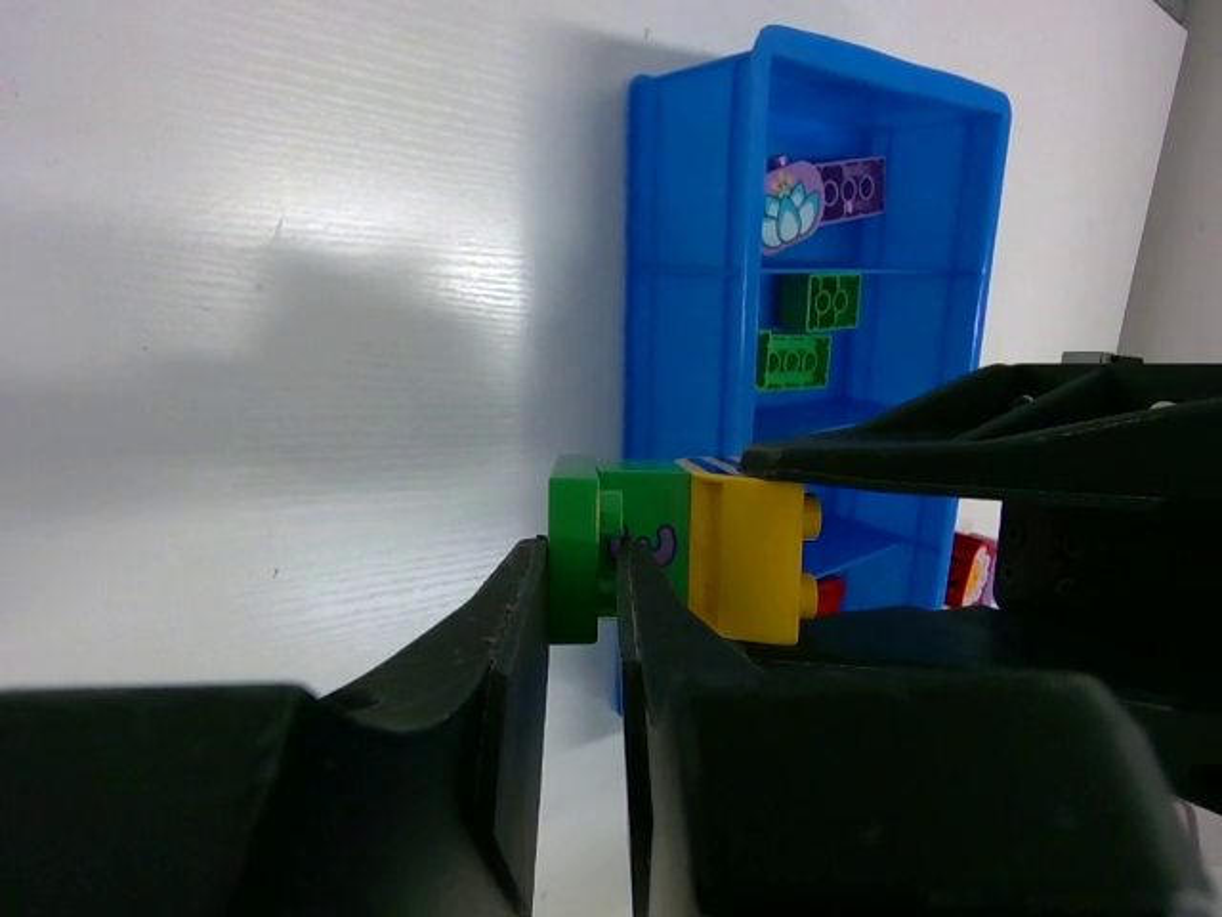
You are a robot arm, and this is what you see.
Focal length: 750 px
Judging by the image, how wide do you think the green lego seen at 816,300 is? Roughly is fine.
3 centimeters

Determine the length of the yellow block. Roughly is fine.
3 centimeters

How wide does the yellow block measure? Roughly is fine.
2 centimeters

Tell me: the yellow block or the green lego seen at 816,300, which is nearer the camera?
the yellow block

